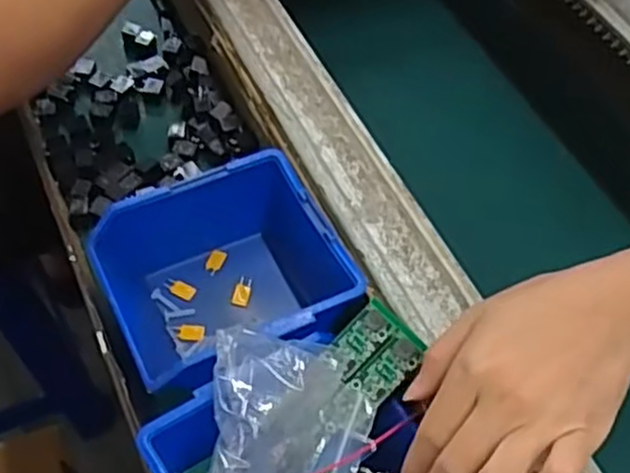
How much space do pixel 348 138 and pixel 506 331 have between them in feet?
0.598

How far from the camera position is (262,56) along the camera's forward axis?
521 millimetres

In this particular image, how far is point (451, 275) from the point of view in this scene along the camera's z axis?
425mm

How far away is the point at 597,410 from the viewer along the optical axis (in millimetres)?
338

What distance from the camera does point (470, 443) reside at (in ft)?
1.126

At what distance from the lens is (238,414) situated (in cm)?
34.2

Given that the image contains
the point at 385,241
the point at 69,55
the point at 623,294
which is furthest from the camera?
the point at 69,55

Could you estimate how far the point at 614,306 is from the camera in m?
0.339

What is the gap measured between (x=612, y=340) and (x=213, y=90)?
34.5cm

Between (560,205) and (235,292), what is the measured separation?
292mm

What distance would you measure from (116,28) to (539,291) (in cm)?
41.4

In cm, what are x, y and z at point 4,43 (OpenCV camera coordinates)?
(-19.8, -12.1, 46.6)

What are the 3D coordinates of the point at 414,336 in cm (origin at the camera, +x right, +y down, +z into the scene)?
(5.2, 5.4, 39.6)

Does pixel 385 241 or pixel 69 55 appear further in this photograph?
pixel 69 55

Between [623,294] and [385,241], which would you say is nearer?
[623,294]

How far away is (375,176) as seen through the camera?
0.464 m

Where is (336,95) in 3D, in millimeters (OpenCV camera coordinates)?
(13, -92, 508)

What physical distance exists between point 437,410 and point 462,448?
2.1 cm

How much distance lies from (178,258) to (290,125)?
0.114m

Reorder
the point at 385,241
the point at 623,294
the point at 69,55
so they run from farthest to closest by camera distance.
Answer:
the point at 69,55 > the point at 385,241 > the point at 623,294

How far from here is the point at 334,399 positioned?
1.281 feet

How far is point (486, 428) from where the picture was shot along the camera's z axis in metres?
0.340
